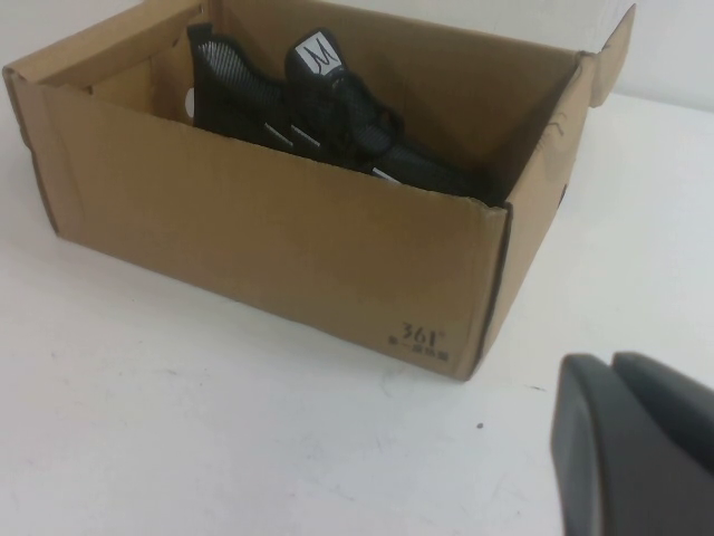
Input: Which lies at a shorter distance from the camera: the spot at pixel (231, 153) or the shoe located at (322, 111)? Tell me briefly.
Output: The spot at pixel (231, 153) is in front.
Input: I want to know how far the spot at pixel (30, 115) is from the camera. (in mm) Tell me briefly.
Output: It's about 420 millimeters away.
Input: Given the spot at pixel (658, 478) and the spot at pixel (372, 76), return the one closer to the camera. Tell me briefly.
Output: The spot at pixel (658, 478), by the look of it.
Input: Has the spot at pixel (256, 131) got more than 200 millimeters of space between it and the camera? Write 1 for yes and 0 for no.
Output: 1
